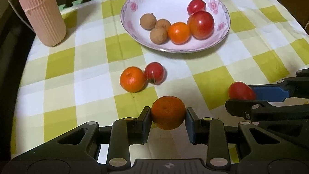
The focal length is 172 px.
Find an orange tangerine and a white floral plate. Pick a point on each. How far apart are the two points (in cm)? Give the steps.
Orange tangerine: at (168, 112), depth ≈ 14.1 cm
White floral plate: at (133, 8), depth ≈ 28.5 cm
Gap in the image plane ≈ 15.9 cm
Depth gap = 28.5 - 14.1 = 14.4 cm
Distance = √(gap in the image plane² + depth gap²) = √(15.9² + 14.4²) = 21.5 cm
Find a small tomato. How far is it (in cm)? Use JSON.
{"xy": [154, 72], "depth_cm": 21.3}
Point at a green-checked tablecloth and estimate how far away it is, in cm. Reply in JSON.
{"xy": [249, 45], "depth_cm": 27.5}
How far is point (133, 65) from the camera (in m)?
0.244
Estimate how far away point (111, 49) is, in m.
0.260
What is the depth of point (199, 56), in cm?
25.9
